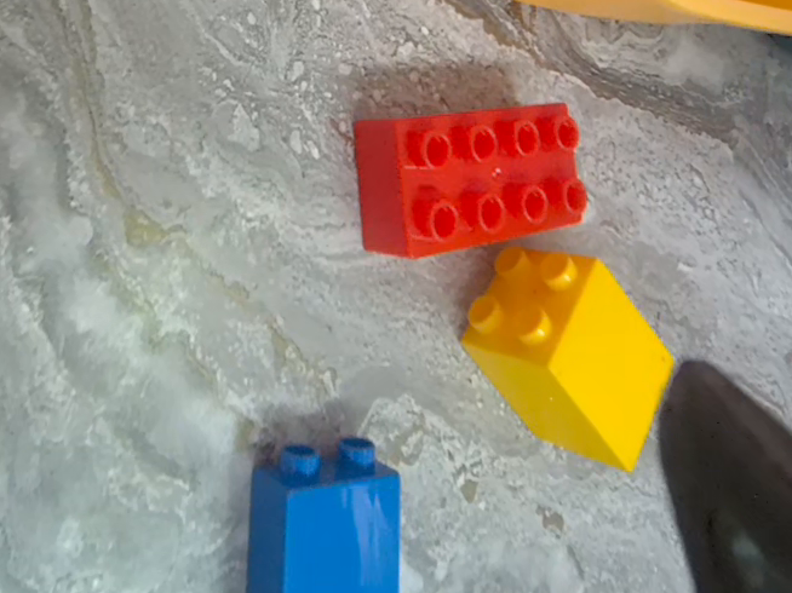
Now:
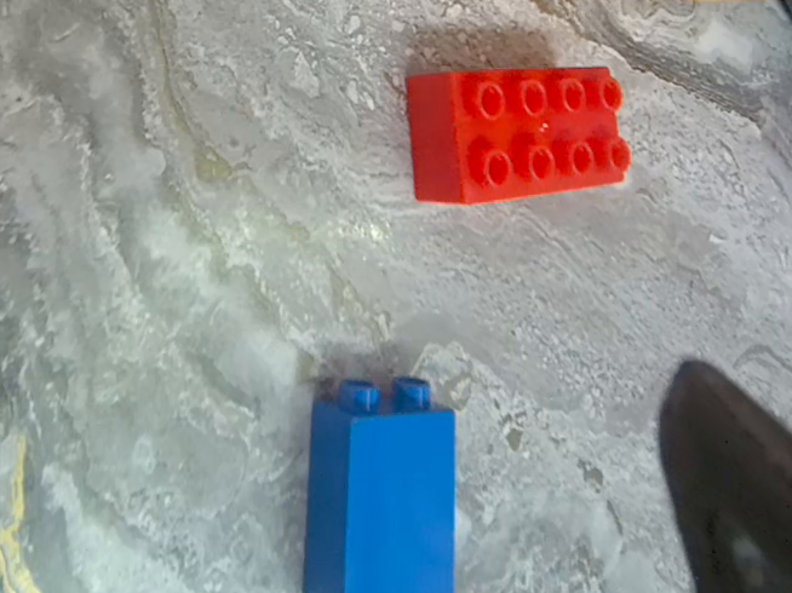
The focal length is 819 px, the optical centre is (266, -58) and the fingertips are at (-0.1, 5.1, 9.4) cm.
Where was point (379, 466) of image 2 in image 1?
[319, 534]
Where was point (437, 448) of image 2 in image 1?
[383, 510]
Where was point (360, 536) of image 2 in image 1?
out of view
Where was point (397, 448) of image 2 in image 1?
[339, 513]
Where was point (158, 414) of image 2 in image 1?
[85, 494]
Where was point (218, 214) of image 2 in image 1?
[150, 281]
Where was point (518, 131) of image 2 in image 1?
[467, 179]
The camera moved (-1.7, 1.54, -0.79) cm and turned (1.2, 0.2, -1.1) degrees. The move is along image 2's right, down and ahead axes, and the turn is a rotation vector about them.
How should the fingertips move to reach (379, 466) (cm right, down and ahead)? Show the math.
Same point in image 1: (319, 534)
Lens distortion: small
Without the rotation = (319, 534) rotated by (-1.2, -0.2, 1.1) degrees = (305, 561)
Shift in y = 561 - 466 = 95 px
Pixels from centre = 561 - (-58) = 619 px
Depth = (focal length × move down - pixels from centre × move ahead) / shift = (819 × 1.54 - 619 × (-0.79)) / 95 = (1261.26 - (-489.01)) / 95 = 1750.27 / 95 = 18.4 cm
Right of the camera ≈ 2.5 cm
Down from the camera ≈ 11.1 cm
Offset = (right, down, depth) - fingertips = (2.5, 11.1, 18.4) - (-0.1, 5.1, 9.4) = (2.6, 6.0, 9.0) cm
If I closed now, would that point be between the fingertips? no
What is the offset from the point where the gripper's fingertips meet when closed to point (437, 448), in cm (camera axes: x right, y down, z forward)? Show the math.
Same point in image 1: (383, 510)
Lens distortion: small
Without the rotation = (383, 510) rotated by (-1.2, -0.2, 1.1) degrees = (371, 538)
Shift in y = 538 - 448 = 90 px
Pixels from centre = 538 - (-58) = 596 px
Depth = (focal length × move down - pixels from centre × move ahead) / shift = (819 × 1.54 - 596 × (-0.79)) / 90 = (1261.26 - (-470.84)) / 90 = 1732.1 / 90 = 19.2 cm
Right of the camera ≈ 4.0 cm
Down from the camera ≈ 11.1 cm
Offset = (right, down, depth) - fingertips = (4.0, 11.1, 19.2) - (-0.1, 5.1, 9.4) = (4.1, 6.0, 9.8) cm
If I closed now, would that point be between the fingertips? no
